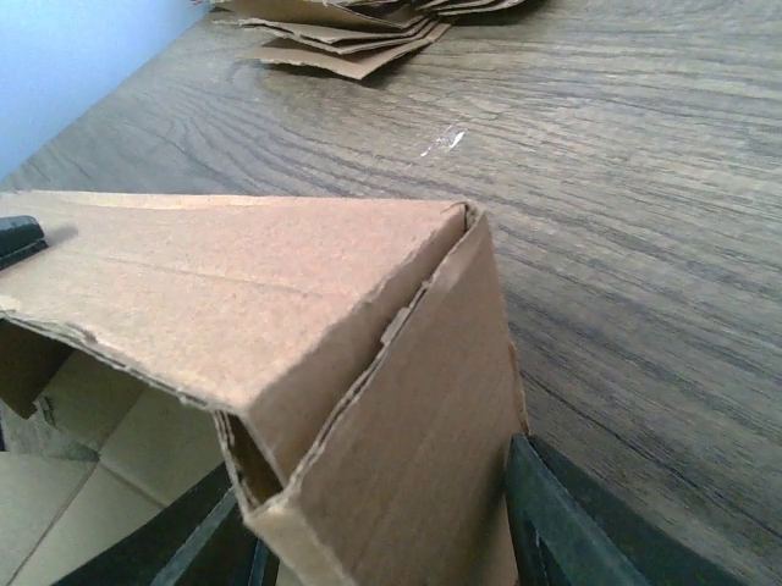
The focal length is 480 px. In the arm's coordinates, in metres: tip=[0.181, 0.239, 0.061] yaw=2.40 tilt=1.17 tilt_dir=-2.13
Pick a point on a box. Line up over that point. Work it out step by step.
Box: pixel (335, 329)
Where the gripper would land: (396, 464)
Error right in the picture ≈ 0.013 m (as if seen from straight overhead; perspective puts the point's pixel left of the landing spot)
Error up in the picture ≈ -0.002 m
Picture right, in the arm's axes = (cos(yaw), sin(yaw)) = (cos(2.40), sin(2.40)) = (-0.737, 0.675)
Picture up, in the arm's axes = (-sin(yaw), cos(yaw)) = (-0.675, -0.737)
Move = error right × picture right + error up × picture up = 0.013 × (-0.737, 0.675) + (-0.002) × (-0.675, -0.737) = (-0.008, 0.010) m
Target = tip + move = (0.181, 0.239) + (-0.008, 0.010) = (0.173, 0.249) m
Length of the move = √((-0.008)² + 0.010²) = 0.013 m
Already lined up (within 0.02 m)? 0.013 < 0.02, so yes
